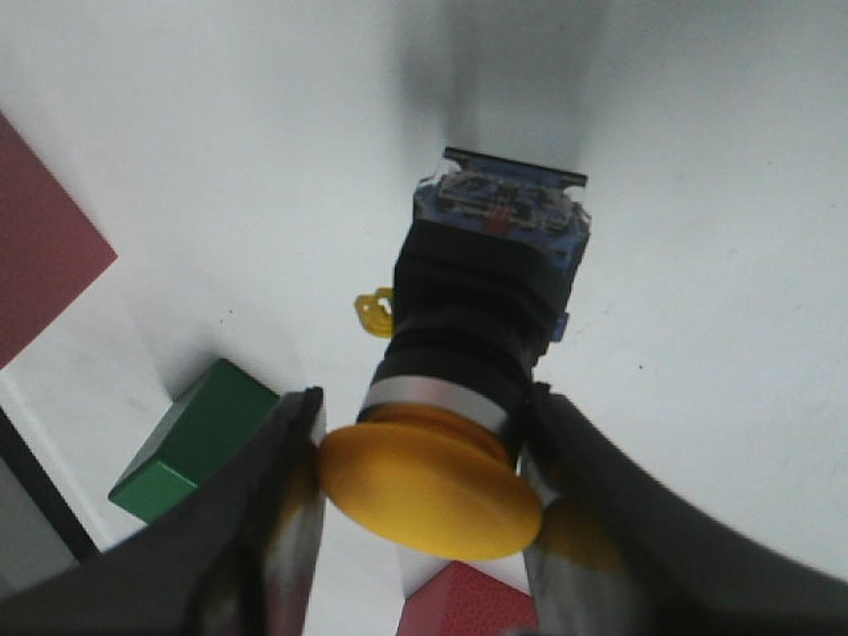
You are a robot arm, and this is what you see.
Should a gripper that must stay clear of the green cube @ (216, 416) avoid moving left from the yellow cap @ (416, 473), as seen by the camera?
=> yes
Does moving the green cube @ (216, 416) a short way to the left in the image take it farther from the yellow cap @ (416, 473)?
=> yes
